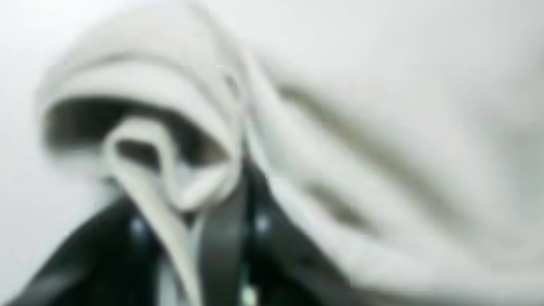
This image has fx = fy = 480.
How far off is the t-shirt at pixel x=410, y=186 from whoever took this picture? -> 149 millimeters.
How far does the camera sit from point x=316, y=162? -> 137 millimeters.
camera-to-point x=537, y=159 minus camera-to-point x=196, y=94? -> 41 millimeters.
What's the distance to point x=312, y=17 from the camera position? -> 142 millimeters.
What is the depth value of point x=519, y=259? -> 159 millimeters.
What depth would a depth sensor at the camera report for point x=349, y=83? -> 142 millimeters.
